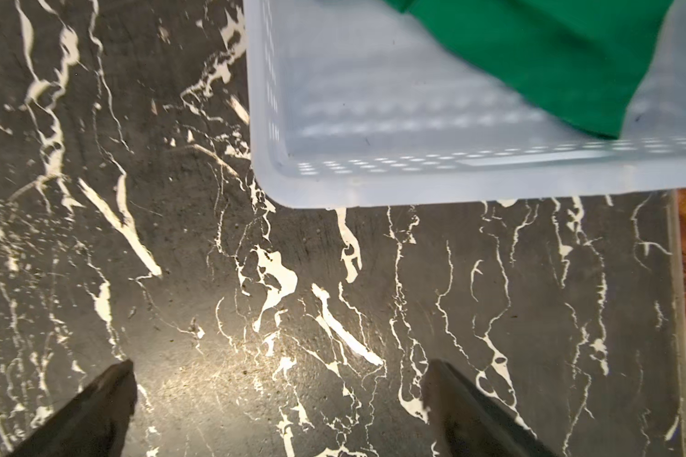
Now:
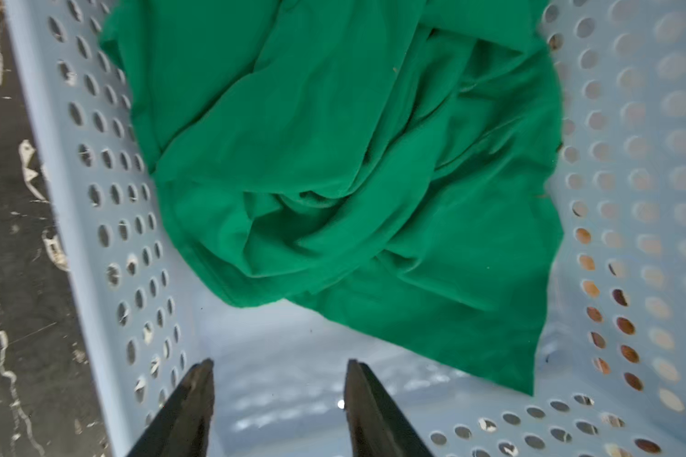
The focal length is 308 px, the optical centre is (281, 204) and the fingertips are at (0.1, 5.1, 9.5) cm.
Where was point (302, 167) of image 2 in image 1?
out of view
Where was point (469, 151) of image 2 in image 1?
out of view
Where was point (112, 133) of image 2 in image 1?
out of view
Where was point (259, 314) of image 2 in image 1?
[342, 13]
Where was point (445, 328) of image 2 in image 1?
[537, 60]
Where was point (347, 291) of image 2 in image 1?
out of view
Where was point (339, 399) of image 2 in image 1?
[408, 121]
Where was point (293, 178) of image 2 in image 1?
out of view
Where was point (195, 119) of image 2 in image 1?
out of view
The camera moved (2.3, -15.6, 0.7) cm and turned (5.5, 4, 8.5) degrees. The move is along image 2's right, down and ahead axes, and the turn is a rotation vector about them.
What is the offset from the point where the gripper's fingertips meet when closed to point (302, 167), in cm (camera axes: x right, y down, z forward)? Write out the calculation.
Same point in image 1: out of view, so can't triangulate
Estimated depth ≈ 14.6 cm
Right of the camera ≈ 1.0 cm
Down from the camera ≈ -1.6 cm
From the fingertips = (right, down, depth) - fingertips = (1.0, -1.6, 14.6) - (0.1, 5.1, 9.5) = (0.9, -6.7, 5.1) cm
Between the fingers? no
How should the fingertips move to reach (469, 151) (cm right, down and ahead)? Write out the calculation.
Same point in image 1: out of view, so can't triangulate
Estimated depth ≈ 18.6 cm
Right of the camera ≈ 11.4 cm
Down from the camera ≈ -2.9 cm
From the fingertips = (right, down, depth) - fingertips = (11.4, -2.9, 18.6) - (0.1, 5.1, 9.5) = (11.3, -8.0, 9.1) cm
Between the fingers? no
